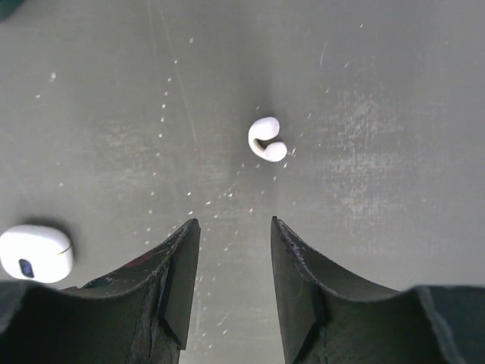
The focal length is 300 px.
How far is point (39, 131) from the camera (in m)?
0.21
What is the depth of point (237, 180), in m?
0.20
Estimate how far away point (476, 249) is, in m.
0.20
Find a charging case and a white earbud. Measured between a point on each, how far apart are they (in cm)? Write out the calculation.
Charging case: at (35, 253), depth ≈ 21.8 cm
White earbud: at (265, 129), depth ≈ 17.9 cm
Gap across the image ≈ 18.8 cm
Depth gap = 21.8 - 17.9 = 3.9 cm
Total distance = √(gap across the image² + depth gap²) = √(18.8² + 3.9²) = 19.2 cm
